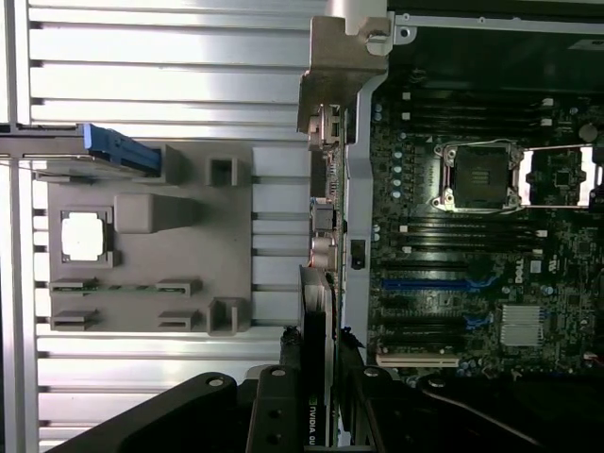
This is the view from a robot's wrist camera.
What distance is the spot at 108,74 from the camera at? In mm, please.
approximately 398 mm
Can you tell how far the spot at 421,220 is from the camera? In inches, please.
approximately 15.5 in
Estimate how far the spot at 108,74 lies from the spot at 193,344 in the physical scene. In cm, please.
approximately 31.1 cm
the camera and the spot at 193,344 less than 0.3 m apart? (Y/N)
N
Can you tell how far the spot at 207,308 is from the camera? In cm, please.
approximately 40.9 cm
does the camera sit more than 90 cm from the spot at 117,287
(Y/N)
N
